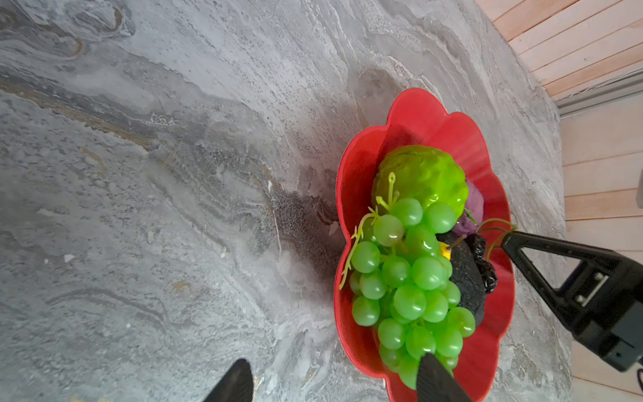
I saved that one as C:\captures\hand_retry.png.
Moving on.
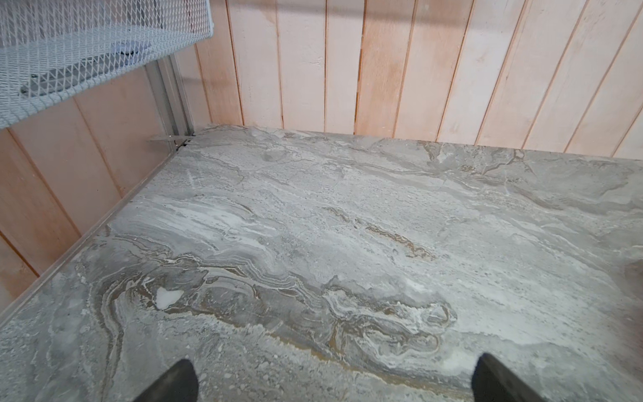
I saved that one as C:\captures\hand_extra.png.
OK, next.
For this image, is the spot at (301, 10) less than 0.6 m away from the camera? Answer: yes
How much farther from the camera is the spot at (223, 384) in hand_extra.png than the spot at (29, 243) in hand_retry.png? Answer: 0.046 m
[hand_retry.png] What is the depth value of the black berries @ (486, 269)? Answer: 0.265 m
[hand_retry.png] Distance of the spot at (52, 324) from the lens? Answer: 0.135 m
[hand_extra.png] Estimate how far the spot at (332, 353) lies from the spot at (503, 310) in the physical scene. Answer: 0.141 m
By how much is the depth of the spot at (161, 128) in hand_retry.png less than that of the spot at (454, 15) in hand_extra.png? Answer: 0.206 m
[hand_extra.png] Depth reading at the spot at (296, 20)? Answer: 0.401 m
